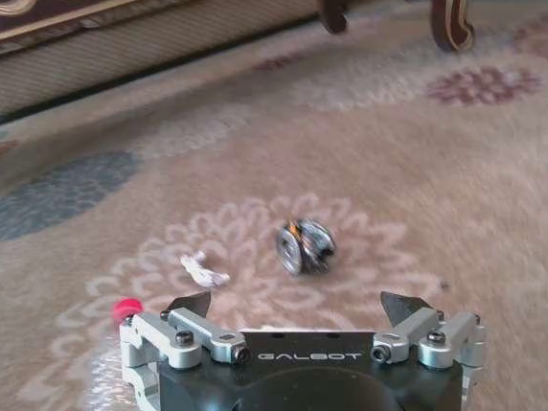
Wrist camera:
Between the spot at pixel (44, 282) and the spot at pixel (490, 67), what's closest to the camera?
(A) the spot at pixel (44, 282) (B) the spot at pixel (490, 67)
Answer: A
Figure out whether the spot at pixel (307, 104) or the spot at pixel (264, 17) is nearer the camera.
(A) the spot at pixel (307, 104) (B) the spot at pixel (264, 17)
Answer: A
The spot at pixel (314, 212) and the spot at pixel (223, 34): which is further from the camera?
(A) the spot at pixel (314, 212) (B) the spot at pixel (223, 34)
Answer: B
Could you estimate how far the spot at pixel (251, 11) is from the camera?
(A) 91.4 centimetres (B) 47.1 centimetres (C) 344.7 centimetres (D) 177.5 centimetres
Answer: D
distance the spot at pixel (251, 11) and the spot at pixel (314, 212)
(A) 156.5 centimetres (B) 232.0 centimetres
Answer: A
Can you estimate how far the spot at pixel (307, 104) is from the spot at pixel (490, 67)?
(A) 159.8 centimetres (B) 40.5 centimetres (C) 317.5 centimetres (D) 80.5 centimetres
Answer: B
